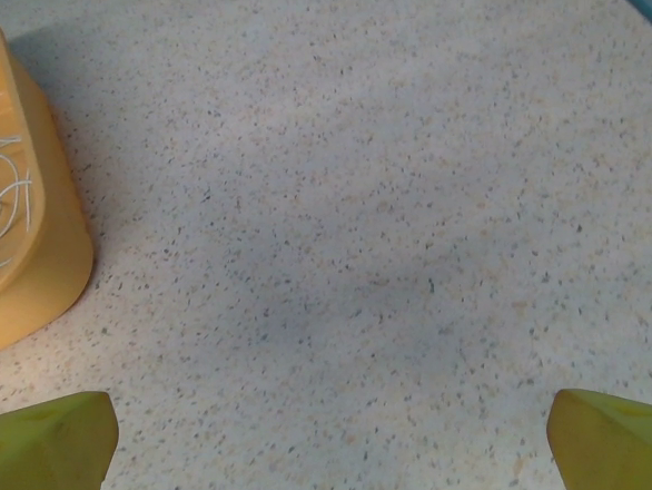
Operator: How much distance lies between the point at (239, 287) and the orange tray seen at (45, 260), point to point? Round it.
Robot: 4 inches.
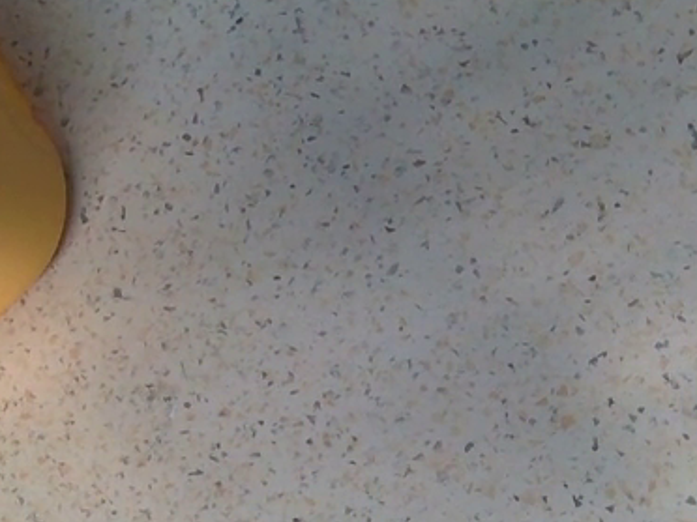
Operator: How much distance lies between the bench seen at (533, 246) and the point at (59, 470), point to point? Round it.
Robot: 7 inches.
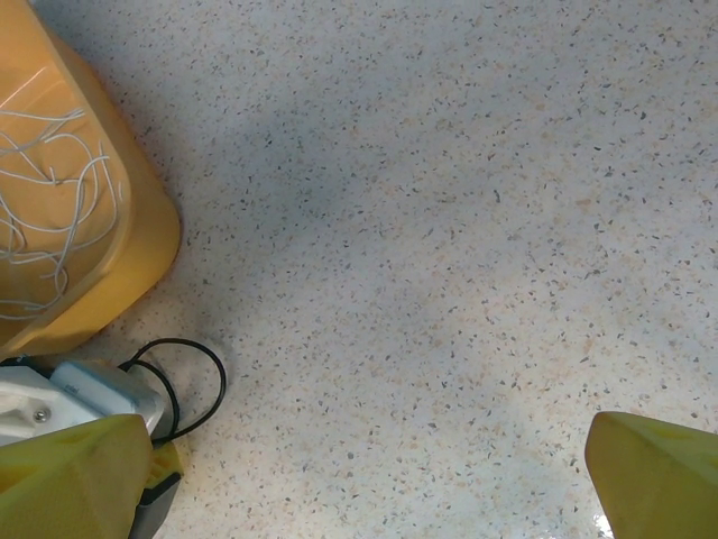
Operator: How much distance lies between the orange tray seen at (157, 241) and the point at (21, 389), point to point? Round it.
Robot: 5 inches.
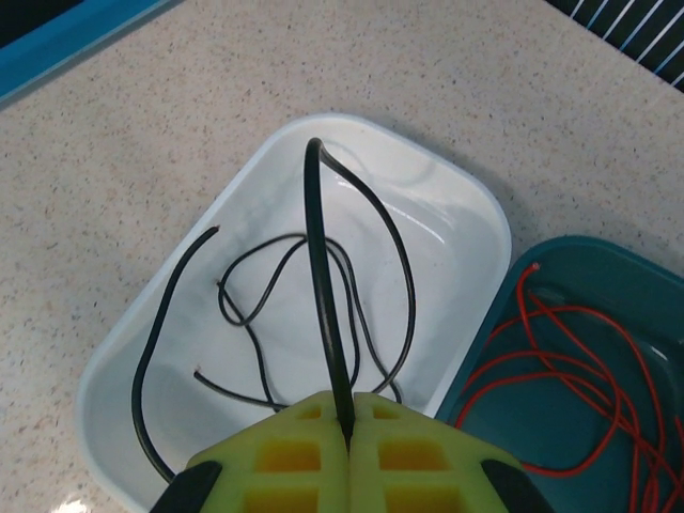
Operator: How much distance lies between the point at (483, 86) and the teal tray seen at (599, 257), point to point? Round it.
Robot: 7 inches.
